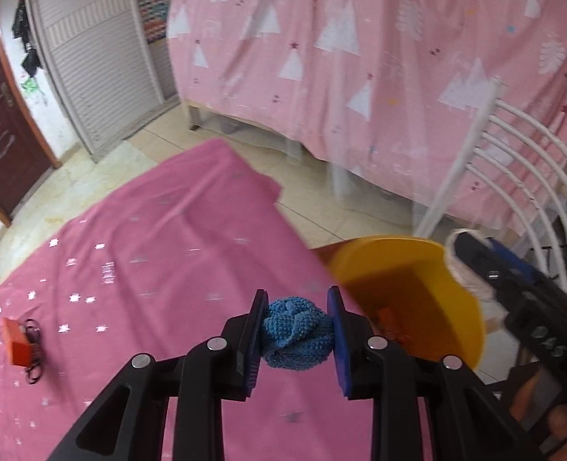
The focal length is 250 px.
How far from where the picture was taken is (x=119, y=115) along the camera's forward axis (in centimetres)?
154.3

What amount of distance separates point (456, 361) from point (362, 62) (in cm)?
92.8

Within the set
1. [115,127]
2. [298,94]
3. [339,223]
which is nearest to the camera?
[298,94]

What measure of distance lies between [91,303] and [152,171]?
0.529ft

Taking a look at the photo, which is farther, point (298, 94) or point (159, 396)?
point (298, 94)

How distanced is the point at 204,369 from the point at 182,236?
16.0 cm

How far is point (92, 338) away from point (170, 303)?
0.289 ft

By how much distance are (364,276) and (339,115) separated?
71.2cm

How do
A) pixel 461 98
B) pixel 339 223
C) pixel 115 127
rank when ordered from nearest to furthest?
pixel 461 98, pixel 339 223, pixel 115 127

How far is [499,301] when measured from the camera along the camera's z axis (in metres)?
0.094

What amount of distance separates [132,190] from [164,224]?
76 mm

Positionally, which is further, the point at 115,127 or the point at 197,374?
the point at 115,127

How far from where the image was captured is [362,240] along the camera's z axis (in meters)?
0.311

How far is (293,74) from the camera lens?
90.7cm

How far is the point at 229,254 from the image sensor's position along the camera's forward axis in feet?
0.645

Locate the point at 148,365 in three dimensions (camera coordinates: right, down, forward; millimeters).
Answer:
(-45, 44, 65)

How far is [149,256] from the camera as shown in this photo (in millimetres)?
199

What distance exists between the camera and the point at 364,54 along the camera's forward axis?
0.682 metres

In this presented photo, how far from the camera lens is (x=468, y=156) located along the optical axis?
35.3 cm

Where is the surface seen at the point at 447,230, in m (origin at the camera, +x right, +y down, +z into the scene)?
(0.768, -0.001, 1.004)

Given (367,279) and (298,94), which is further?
(298,94)

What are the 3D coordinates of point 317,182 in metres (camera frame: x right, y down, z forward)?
(0.174, -0.248, 1.263)

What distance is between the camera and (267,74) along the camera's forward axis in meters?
0.974
